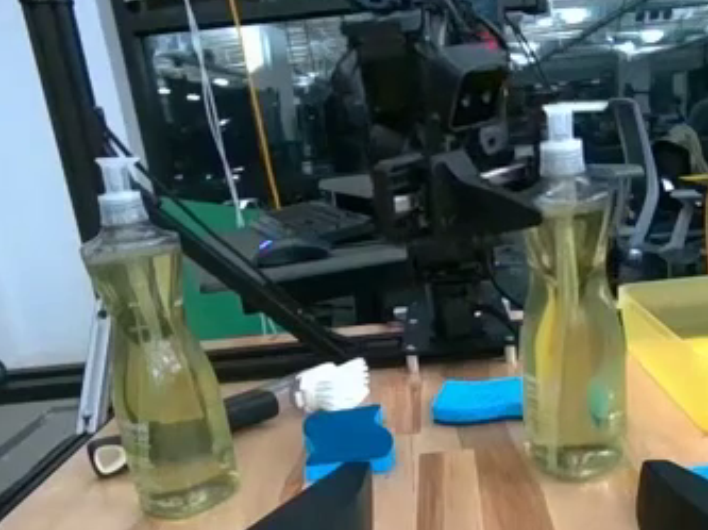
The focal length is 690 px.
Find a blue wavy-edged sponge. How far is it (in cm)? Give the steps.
Pixel: (345, 433)
Opposite edges: (307, 448), (391, 437)
Apparent size = √((391 − 307)² + (448 − 437)²) = 85 px
Physical size ≈ 7.0 cm
Distance = focal length × physical size / apparent size = 690 × 7.0 / 85 = 56.8 cm
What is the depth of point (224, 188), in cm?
368.1
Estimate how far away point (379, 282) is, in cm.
111.3
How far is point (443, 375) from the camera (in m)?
0.729
